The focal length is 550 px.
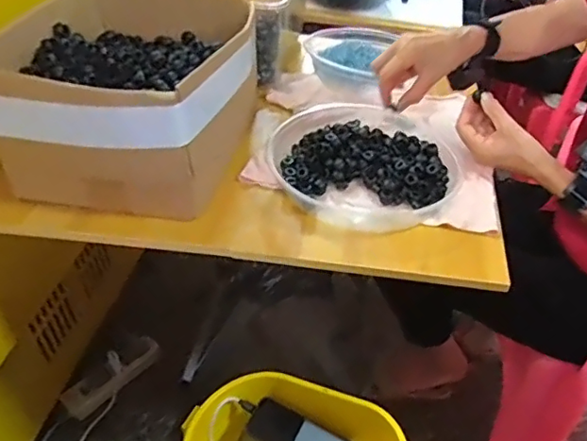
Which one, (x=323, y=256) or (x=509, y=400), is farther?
(x=509, y=400)

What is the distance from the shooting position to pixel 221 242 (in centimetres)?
61.7

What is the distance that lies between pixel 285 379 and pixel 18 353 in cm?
53.7

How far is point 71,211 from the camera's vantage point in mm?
667

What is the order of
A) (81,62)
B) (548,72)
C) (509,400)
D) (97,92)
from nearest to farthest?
(97,92)
(81,62)
(509,400)
(548,72)

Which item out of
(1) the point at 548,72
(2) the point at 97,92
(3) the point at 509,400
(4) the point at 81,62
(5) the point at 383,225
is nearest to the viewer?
(2) the point at 97,92

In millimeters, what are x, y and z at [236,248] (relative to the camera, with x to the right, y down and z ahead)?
(-58, 32, 605)

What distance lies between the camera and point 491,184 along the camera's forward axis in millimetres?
697

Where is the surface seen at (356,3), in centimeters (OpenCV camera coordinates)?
(15.1, -50.0, 130.4)

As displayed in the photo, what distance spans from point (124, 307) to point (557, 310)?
81.7 cm

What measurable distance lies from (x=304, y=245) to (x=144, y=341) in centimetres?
66.3

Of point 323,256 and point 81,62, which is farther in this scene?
point 81,62

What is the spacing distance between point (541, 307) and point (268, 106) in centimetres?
50.1

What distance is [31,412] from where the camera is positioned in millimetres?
959

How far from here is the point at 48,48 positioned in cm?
71.1

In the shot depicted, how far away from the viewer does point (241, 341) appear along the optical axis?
133.8 cm

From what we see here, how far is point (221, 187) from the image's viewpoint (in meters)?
0.687

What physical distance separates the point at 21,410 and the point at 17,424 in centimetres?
2.5

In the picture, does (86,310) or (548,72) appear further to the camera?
(548,72)

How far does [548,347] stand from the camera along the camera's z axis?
748 mm

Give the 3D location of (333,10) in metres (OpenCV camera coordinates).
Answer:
(0.099, -0.480, 1.304)

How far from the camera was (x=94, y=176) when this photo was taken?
2.072 ft

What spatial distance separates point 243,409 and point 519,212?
537 mm
